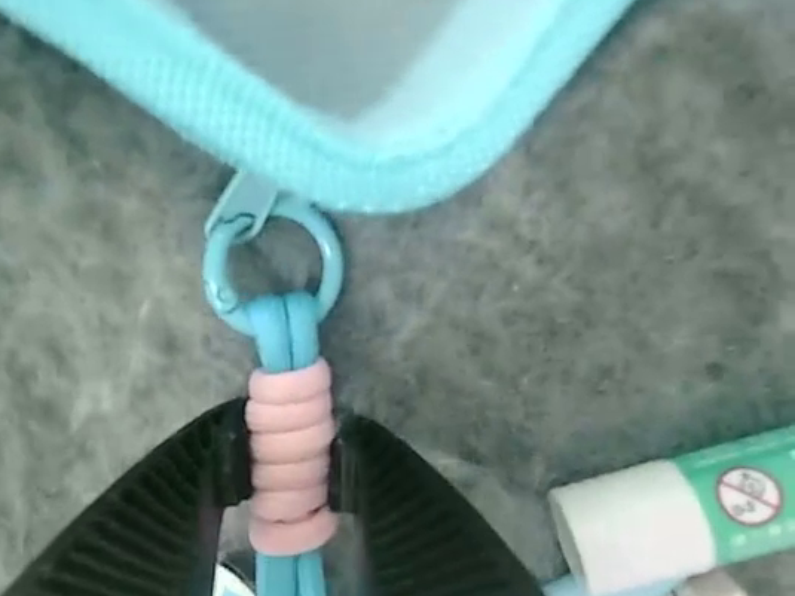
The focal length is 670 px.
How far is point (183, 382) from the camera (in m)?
0.123
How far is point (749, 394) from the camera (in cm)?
12.6
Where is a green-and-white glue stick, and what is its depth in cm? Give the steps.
Position in the image: (678, 512)
Edge pixels: (670, 459), (699, 573)
Size in the image = √((699 - 670)² + (573 - 459)²) = 118 px
Physical size ≈ 2.1 cm
Depth = focal length · physical size / size in the image = 670 · 2.1 / 118 = 11.9 cm
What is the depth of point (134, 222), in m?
0.113
